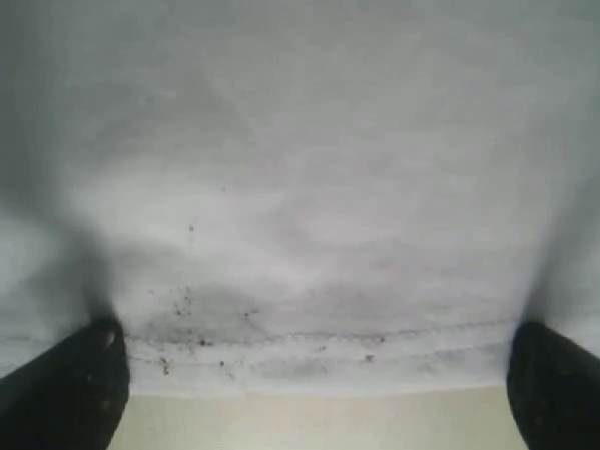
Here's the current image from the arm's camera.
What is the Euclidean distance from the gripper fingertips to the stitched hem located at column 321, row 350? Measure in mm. 4 mm
